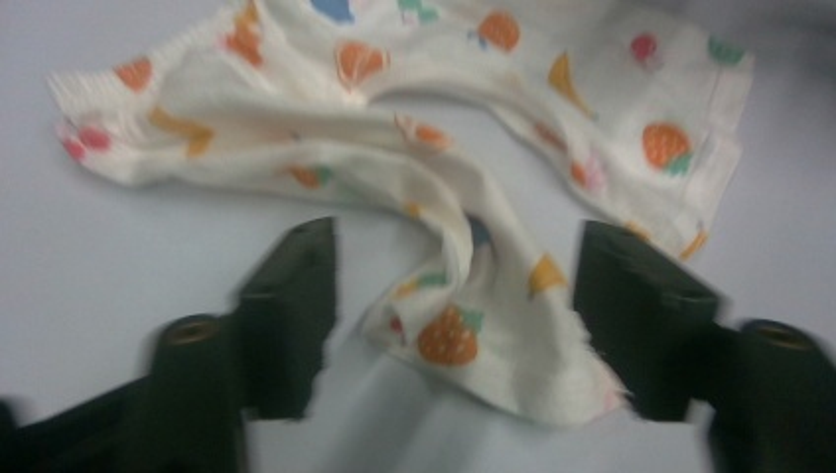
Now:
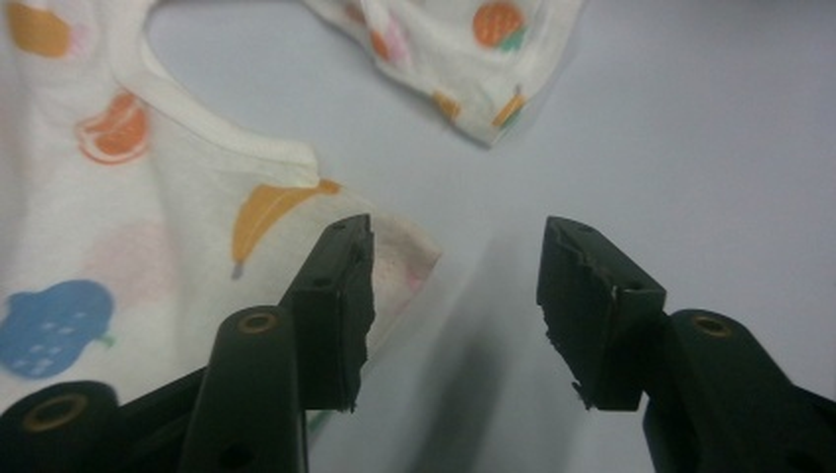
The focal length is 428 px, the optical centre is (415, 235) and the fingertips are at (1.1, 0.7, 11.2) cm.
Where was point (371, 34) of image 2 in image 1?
[572, 164]
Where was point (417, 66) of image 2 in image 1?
[612, 196]
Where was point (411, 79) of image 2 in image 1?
[605, 206]
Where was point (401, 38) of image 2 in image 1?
[599, 170]
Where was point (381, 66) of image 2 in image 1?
[575, 189]
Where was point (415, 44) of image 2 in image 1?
[611, 176]
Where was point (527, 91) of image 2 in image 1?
[706, 226]
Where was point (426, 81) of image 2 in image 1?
[621, 211]
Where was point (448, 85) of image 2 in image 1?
[640, 216]
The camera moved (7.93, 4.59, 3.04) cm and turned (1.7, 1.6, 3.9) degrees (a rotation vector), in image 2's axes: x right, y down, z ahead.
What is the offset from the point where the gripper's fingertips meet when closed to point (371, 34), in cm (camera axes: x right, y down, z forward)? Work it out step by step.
In image 1: (572, 164)
Lens distortion: small
With the camera's turn undone = (572, 164) rotated by (-1.7, -1.6, -3.9) degrees = (553, 168)
Parallax in x = 553 - 371 = 182 px
Pixels from centre = 553 - 415 = 138 px
Depth = (focal length · move right - pixels from centre · move ahead) / parallax = (428 · 7.93 - 138 · 3.04) / 182 = (3394.04 - 419.52) / 182 = 2974.52 / 182 = 16.3 cm
Right of the camera = (x - centre x) · depth / focal length = (371 - 415) · 16.3 / 428 = -1.7 cm
Down from the camera = (y - centre y) · depth / focal length = (34 - 235) · 16.3 / 428 = -7.7 cm
From the fingertips = (right, down, depth) - fingertips = (-1.7, -7.7, 16.3) - (1.1, 0.7, 11.2) = (-2.8, -8.4, 5.1) cm
Between the fingers? no
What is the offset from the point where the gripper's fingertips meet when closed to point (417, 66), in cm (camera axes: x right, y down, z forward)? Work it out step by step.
In image 1: (612, 196)
Lens distortion: small
With the camera's turn undone = (612, 196) rotated by (-1.7, -1.6, -3.9) degrees = (595, 196)
Parallax in x = 595 - 417 = 178 px
Pixels from centre = 595 - 415 = 180 px
Depth = (focal length · move right - pixels from centre · move ahead) / parallax = (428 · 7.93 - 180 · 3.04) / 178 = (3394.04 - 547.2) / 178 = 2846.84 / 178 = 16.0 cm
Right of the camera = (x - centre x) · depth / focal length = (417 - 415) · 16.0 / 428 = 0.1 cm
Down from the camera = (y - centre y) · depth / focal length = (66 - 235) · 16.0 / 428 = -6.3 cm
From the fingertips = (right, down, depth) - fingertips = (0.1, -6.3, 16.0) - (1.1, 0.7, 11.2) = (-1.0, -7.0, 4.8) cm
Between the fingers? no
